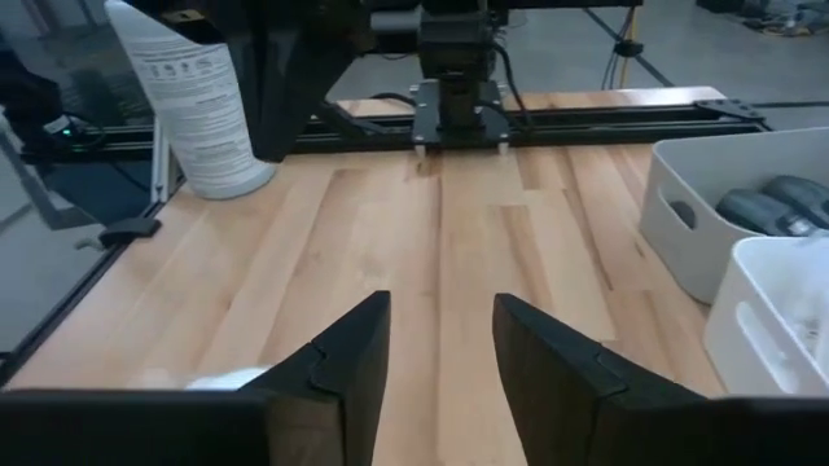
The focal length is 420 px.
Q1. how far the white bin at (764, 363) from gripper fingers
A1. Approx. 235 millimeters.

Q2. How far does the white cylinder at (185, 71) sit to either side of the jaws?
A2. Left 232 millimeters.

Q3. camera to the white cylinder at (185, 71) distance pls
A3. Approx. 409 millimeters.

